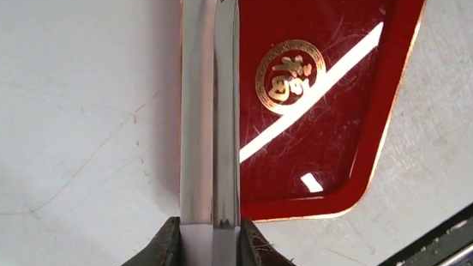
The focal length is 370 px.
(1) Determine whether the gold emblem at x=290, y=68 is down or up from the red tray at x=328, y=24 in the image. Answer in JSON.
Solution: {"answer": "down"}
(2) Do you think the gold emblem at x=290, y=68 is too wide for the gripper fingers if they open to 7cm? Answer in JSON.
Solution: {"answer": false}
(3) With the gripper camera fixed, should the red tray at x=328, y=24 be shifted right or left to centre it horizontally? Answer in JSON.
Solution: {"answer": "left"}
